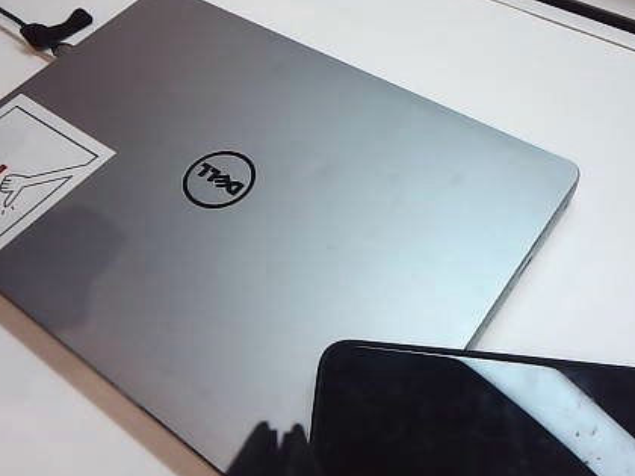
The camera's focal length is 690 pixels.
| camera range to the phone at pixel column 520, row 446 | 27.8 cm |
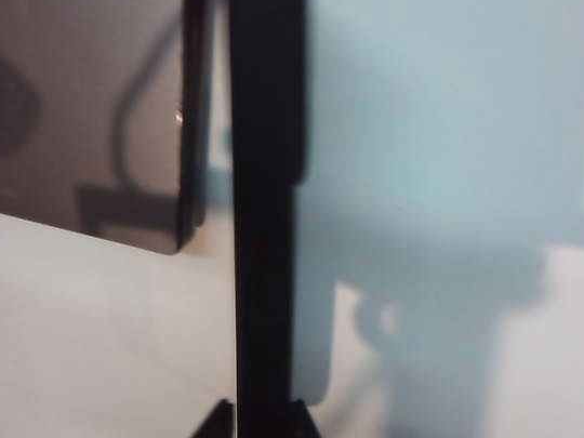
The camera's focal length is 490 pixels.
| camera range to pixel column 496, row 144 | 14.0 cm |
